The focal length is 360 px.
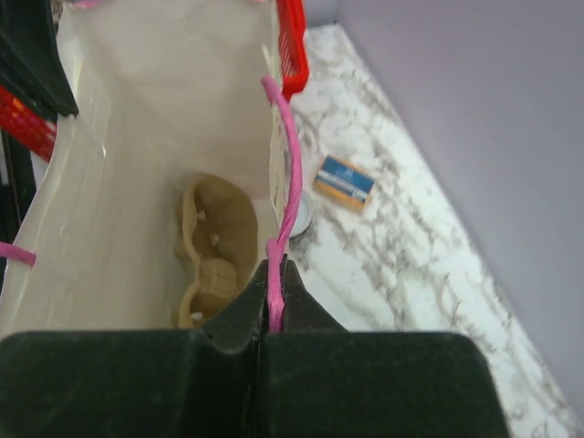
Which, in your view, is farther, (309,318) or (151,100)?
(151,100)

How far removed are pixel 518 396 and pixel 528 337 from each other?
10.6 cm

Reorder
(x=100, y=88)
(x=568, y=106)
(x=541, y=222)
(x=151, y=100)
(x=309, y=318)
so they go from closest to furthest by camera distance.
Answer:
1. (x=309, y=318)
2. (x=100, y=88)
3. (x=151, y=100)
4. (x=568, y=106)
5. (x=541, y=222)

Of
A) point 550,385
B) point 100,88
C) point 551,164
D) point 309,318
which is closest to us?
point 309,318

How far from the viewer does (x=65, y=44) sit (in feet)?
0.574

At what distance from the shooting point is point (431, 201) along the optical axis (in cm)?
71.5

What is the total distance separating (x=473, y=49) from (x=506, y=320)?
470 millimetres

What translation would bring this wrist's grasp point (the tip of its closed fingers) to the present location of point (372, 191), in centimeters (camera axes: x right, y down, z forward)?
(15.9, -7.8, 55.2)

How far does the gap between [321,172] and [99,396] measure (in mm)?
642

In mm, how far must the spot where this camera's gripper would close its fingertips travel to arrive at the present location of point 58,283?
103

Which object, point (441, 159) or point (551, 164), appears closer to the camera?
point (551, 164)

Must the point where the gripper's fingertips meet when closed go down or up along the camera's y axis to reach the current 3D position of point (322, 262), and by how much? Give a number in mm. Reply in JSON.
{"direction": "down", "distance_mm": 52}

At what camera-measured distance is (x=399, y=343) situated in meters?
0.033

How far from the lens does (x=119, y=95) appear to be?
0.225 m

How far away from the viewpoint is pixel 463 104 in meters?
0.625

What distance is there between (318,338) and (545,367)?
30.07 inches

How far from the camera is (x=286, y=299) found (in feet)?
0.328

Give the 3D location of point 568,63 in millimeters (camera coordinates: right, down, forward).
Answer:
(350, -202, 454)

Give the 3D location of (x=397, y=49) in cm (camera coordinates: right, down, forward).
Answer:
(21.3, -35.4, 73.5)

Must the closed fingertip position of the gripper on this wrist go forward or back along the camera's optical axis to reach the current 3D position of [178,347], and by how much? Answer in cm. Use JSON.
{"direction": "back", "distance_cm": 11.5}

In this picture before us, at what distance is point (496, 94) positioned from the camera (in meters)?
0.558

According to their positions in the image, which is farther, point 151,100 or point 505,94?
point 505,94

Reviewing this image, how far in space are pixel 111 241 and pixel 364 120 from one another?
0.657 meters

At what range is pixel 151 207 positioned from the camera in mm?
272

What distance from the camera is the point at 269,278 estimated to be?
0.119m

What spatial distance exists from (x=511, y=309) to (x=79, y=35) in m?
0.735

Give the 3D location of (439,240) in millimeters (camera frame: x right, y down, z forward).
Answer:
(277, 37, 682)
